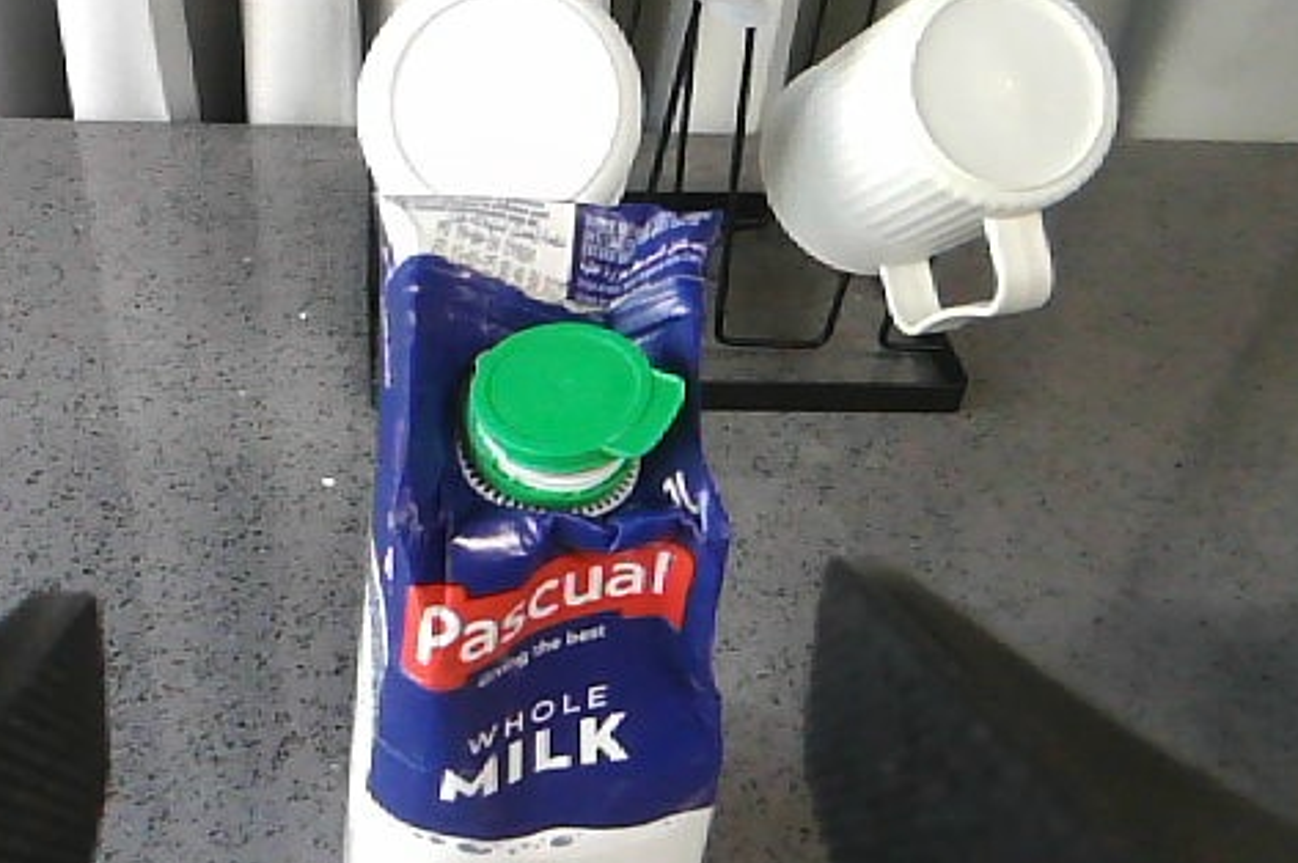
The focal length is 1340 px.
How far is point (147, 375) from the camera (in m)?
0.499
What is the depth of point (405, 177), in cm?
39.4
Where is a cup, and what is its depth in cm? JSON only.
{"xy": [961, 116], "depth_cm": 40.5}
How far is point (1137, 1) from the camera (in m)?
0.656
